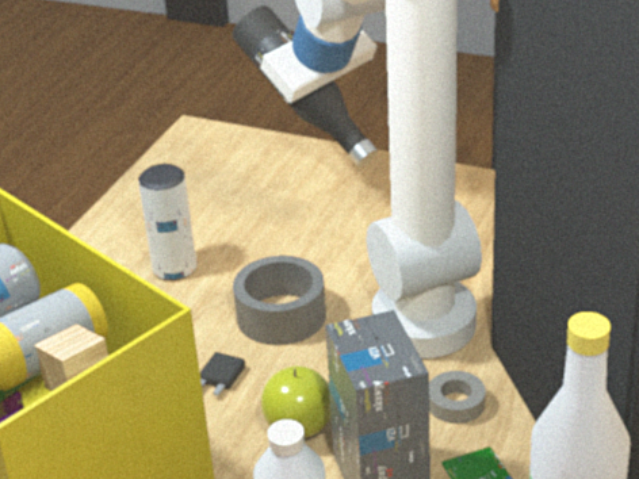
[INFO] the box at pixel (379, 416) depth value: 115.8 cm.
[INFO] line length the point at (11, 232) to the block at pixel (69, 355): 23.3 cm.
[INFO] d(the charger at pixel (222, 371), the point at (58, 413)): 33.1 cm.
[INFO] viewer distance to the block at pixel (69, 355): 115.9 cm.
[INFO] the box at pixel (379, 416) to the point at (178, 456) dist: 19.6 cm.
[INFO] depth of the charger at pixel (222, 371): 139.4 cm.
